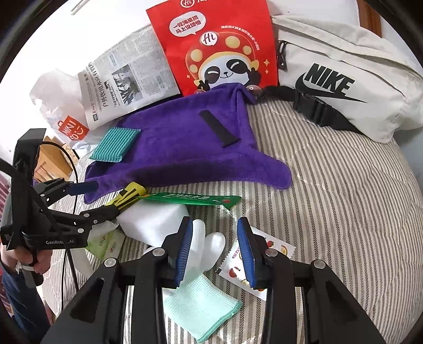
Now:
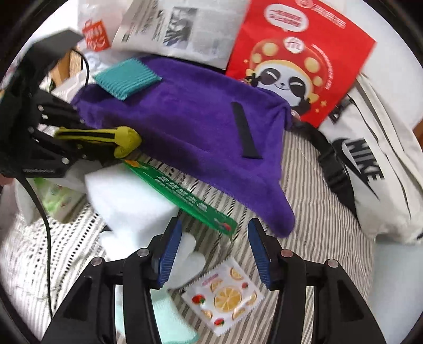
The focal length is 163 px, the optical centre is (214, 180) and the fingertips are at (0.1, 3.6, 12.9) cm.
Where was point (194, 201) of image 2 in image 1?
[197, 197]
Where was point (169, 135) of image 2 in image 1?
[162, 164]
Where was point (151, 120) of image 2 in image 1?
[148, 163]
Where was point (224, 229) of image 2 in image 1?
[222, 203]
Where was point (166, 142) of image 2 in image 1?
[160, 169]
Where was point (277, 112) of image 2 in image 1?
[235, 97]
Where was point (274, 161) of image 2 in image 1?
[244, 135]
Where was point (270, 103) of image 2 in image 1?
[227, 94]
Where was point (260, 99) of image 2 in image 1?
[218, 96]
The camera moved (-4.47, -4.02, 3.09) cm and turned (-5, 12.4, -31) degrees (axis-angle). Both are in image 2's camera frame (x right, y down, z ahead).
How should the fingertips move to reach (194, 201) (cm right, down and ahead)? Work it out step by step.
In image 1: (197, 197)
Lens distortion: small
With the camera's turn undone = (197, 197) rotated by (5, -12.4, 31) degrees = (159, 162)
Parallax in y = 162 − 201 = -39 px
Pixels from centre = 162 − 180 = -18 px
Depth = (focal length × move down − pixels from centre × move ahead) ÷ parallax = (163 × (-4.02) − (-18) × 3.09) ÷ (-39) = (-655.26 − (-55.62)) ÷ (-39) = -599.64 ÷ (-39) = 15.4 cm
Right of the camera = (x − centre x) × depth ÷ focal length = (194 − 214) × 15.4 ÷ 163 = -1.9 cm
Down from the camera = (y − centre y) × depth ÷ focal length = (201 − 180) × 15.4 ÷ 163 = 2.0 cm
Offset = (right, down, depth) − fingertips = (-1.9, 2.0, 15.4) − (0.1, 3.6, 12.9) = (-2.0, -1.6, 2.5) cm
If I closed now, would that point be between the fingertips? no
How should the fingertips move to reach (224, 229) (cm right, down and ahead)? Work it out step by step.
In image 1: (222, 203)
Lens distortion: small
With the camera's turn undone = (222, 203) rotated by (5, -12.4, 31) degrees = (179, 181)
Parallax in y = 181 − 229 = -48 px
Pixels from centre = 181 − 180 = 1 px
Depth = (focal length × move down − pixels from centre × move ahead) ÷ parallax = (163 × (-4.02) − 1 × 3.09) ÷ (-48) = (-655.26 − 3.09) ÷ (-48) = -658.35 ÷ (-48) = 13.7 cm
Right of the camera = (x − centre x) × depth ÷ focal length = (224 − 214) × 13.7 ÷ 163 = 0.8 cm
Down from the camera = (y − centre y) × depth ÷ focal length = (229 − 180) × 13.7 ÷ 163 = 4.1 cm
Offset = (right, down, depth) − fingertips = (0.8, 4.1, 13.7) − (0.1, 3.6, 12.9) = (0.7, 0.5, 0.8) cm
If I closed now, would that point be between the fingertips? maybe
